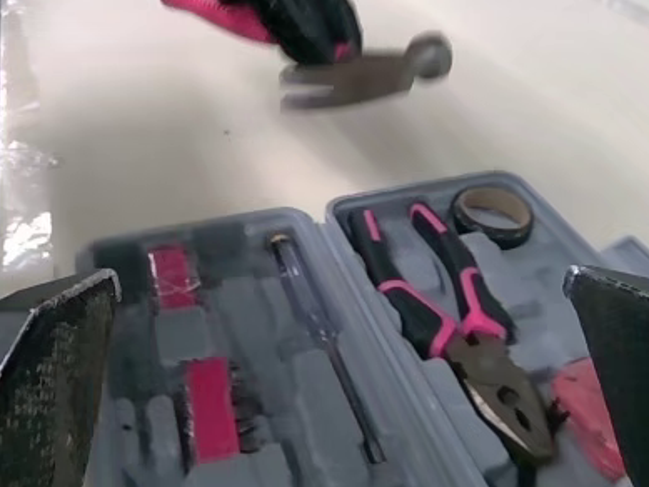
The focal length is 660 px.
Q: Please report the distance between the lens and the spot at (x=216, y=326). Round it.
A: 0.29 m.
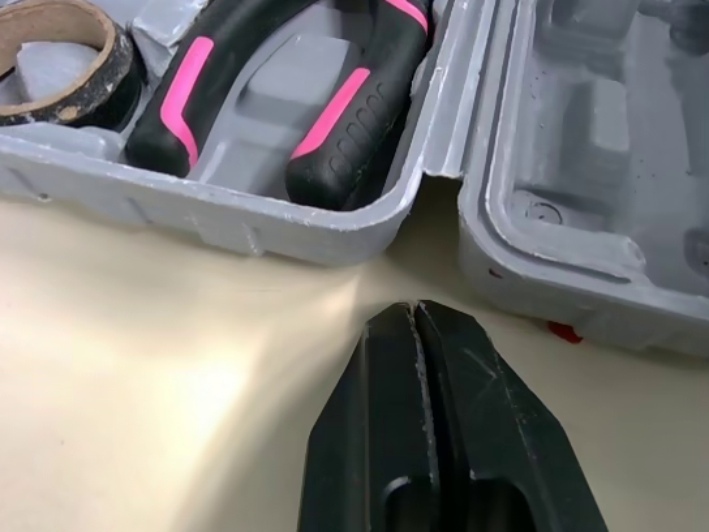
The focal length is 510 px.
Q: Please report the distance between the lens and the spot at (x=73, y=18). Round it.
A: 0.12 m.
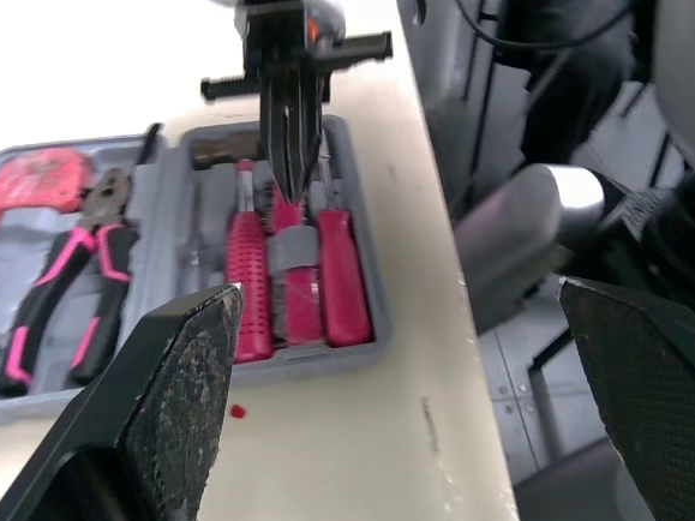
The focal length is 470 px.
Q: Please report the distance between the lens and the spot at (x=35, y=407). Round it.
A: 0.21 m.
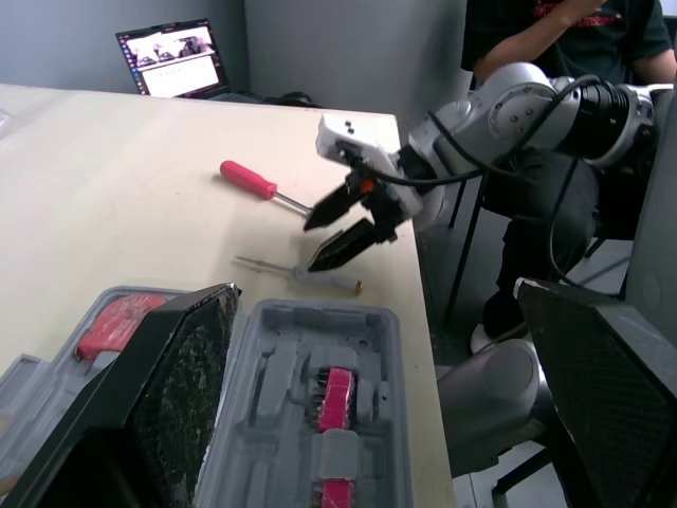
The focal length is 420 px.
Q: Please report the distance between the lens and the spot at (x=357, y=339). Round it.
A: 0.32 m.
